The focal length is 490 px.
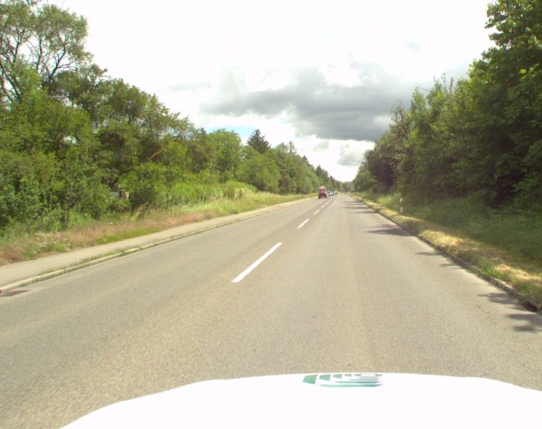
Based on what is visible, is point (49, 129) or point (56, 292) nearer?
point (56, 292)

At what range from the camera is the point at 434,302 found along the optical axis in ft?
21.2

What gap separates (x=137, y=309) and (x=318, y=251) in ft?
20.1

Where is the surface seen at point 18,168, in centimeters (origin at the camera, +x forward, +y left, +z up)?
(2028, 947, 178)

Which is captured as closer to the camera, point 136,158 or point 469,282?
point 469,282

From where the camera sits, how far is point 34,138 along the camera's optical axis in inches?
949

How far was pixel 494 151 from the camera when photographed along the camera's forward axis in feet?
67.6

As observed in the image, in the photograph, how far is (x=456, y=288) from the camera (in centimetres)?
730

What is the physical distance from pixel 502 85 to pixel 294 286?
14.0 m

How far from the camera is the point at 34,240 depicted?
14366 mm

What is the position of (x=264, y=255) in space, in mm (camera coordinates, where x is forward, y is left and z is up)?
(12045, 76, -945)

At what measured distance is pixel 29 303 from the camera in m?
8.29

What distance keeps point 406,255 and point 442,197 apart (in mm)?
22234

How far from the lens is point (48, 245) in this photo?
578 inches

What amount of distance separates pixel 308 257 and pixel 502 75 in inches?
464

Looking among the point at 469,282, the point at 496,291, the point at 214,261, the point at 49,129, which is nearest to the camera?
the point at 496,291

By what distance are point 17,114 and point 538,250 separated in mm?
23026

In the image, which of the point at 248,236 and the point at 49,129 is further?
the point at 49,129

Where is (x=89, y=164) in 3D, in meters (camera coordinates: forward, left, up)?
(26.64, 9.08, 2.61)

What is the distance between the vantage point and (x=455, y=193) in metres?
29.2

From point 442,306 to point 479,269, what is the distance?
2.70 metres

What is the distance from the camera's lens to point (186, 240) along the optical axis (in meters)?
18.4

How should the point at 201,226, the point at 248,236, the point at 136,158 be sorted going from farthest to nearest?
the point at 136,158 → the point at 201,226 → the point at 248,236
